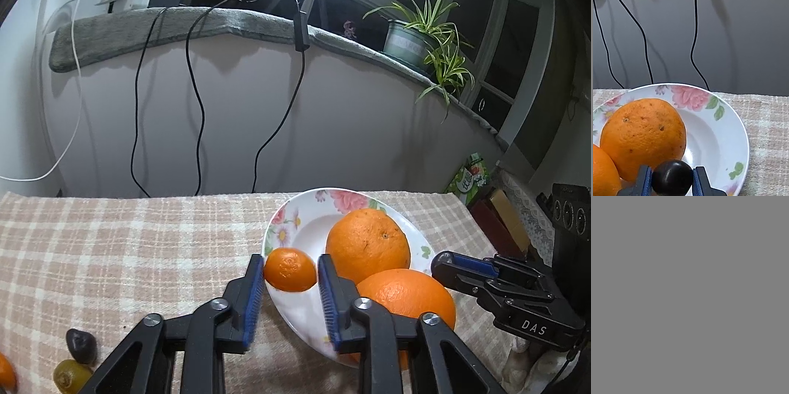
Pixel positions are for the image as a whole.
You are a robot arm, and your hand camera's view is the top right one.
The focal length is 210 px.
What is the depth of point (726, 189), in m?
0.138
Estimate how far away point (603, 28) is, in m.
0.455
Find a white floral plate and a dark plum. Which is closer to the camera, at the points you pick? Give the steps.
White floral plate: at (723, 136), depth: about 18.1 cm
Dark plum: at (672, 180), depth: about 11.0 cm
Comparison: 11.0 < 18.1
Closer to the camera: dark plum
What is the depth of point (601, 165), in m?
0.124
